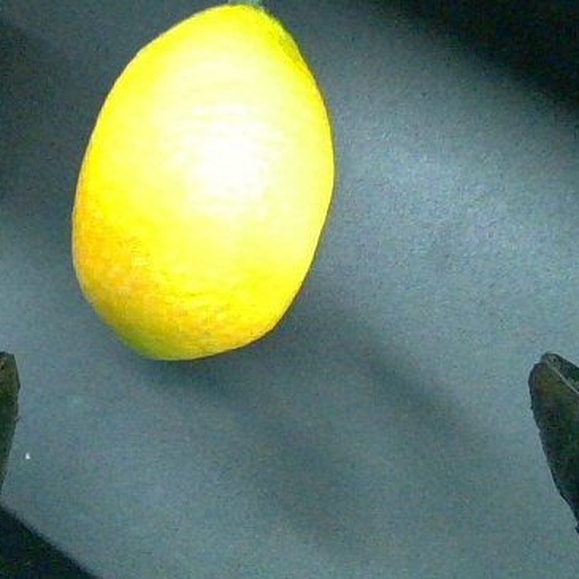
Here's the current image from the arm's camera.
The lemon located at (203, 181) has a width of 54mm.
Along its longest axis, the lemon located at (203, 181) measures 82mm.
